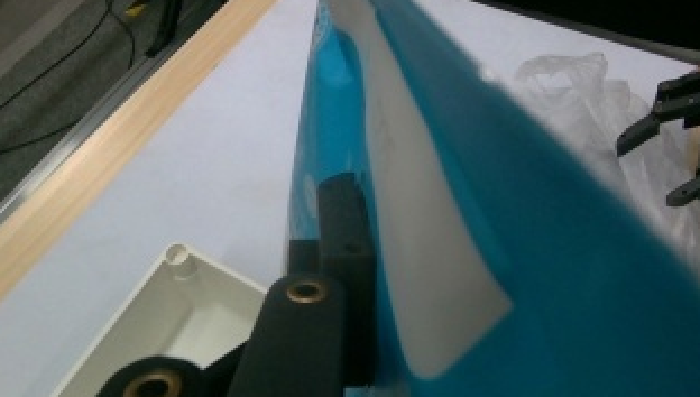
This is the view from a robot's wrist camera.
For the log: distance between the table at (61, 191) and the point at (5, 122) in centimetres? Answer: roughly 113.6 cm
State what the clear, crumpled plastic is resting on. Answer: The clear, crumpled plastic is on the white table.
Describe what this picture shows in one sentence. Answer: A black gripper is close to a shiny blue object with a pale patch, above a white table that also holds an off-white container and a clear plastic bag.
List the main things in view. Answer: Black grippers, shiny blue object, off-white container, clear plastic bag, white table, cables
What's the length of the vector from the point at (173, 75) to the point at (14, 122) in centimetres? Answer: roughly 108.7 cm
